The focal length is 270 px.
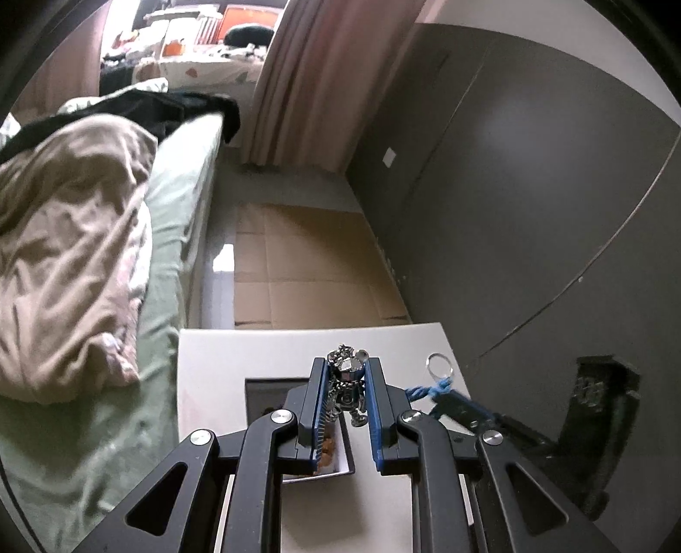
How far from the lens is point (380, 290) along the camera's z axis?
109.0 centimetres

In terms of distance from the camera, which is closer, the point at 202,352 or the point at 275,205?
the point at 202,352

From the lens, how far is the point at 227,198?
116.7 centimetres

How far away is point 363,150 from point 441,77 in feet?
2.236

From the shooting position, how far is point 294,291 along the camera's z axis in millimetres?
945

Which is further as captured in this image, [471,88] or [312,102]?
[312,102]

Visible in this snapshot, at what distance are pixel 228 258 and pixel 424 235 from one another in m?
0.751

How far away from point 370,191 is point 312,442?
1.413 metres

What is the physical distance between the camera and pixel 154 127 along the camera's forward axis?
0.564m

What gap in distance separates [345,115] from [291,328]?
45.43 inches

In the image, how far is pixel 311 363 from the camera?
13.19 inches

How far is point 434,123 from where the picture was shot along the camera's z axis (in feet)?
3.013

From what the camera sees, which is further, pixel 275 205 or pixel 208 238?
pixel 275 205

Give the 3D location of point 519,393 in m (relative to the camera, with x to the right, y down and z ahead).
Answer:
(0.496, 0.312, 0.561)

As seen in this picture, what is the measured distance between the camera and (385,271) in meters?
1.181

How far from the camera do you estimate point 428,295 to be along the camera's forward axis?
95.5 cm

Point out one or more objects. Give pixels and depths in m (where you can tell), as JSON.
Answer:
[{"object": "bed", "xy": [166, 238], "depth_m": 0.395}, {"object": "beige blanket", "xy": [70, 238]}, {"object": "dark tray", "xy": [262, 392], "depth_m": 0.253}, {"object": "silver figure pendant", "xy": [348, 387], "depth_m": 0.107}]

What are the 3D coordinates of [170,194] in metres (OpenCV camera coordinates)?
(-0.361, -0.181, 0.465)
